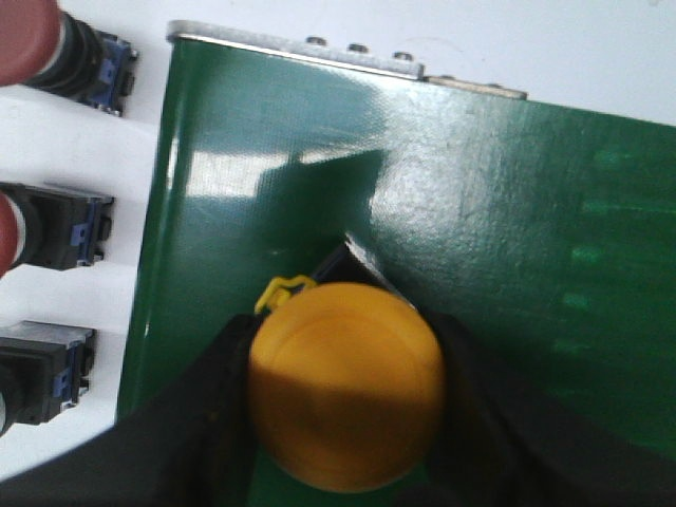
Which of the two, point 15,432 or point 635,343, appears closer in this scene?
point 635,343

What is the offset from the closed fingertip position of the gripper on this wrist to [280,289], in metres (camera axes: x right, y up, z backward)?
(-0.017, 0.015, -0.043)

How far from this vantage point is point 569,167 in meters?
0.161

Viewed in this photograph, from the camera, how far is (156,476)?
0.184 feet

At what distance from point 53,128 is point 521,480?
232 millimetres

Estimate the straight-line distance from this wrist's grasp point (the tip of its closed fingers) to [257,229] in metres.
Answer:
0.063

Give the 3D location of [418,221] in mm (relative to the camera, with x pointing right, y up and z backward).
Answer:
(25, 3, -163)

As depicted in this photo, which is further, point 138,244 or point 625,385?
point 138,244

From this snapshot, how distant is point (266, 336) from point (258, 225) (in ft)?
0.220

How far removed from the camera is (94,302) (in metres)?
0.235

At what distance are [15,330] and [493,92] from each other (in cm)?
21.2

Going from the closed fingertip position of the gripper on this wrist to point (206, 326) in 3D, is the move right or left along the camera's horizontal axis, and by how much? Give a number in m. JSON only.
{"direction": "left", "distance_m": 0.041}

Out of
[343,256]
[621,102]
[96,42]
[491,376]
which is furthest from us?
[621,102]

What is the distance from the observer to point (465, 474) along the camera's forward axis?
8.7cm

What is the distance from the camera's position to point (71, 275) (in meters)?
0.233

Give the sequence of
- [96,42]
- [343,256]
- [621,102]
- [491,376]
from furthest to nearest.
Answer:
1. [621,102]
2. [96,42]
3. [343,256]
4. [491,376]

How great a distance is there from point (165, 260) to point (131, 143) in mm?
88

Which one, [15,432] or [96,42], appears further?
[15,432]

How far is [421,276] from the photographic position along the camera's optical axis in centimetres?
16.4

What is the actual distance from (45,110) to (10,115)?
16mm

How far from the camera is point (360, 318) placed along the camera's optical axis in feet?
0.331

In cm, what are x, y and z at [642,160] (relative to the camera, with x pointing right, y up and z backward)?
(9.3, 2.2, -16.1)

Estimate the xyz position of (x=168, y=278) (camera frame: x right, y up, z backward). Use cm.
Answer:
(-5.3, -1.5, -16.4)

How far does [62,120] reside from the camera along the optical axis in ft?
0.745

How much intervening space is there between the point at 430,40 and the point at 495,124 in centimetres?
8.3

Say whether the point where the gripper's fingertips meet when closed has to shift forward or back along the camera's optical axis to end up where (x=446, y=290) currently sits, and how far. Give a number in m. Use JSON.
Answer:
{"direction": "forward", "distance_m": 0.048}

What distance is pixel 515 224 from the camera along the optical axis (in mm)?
163
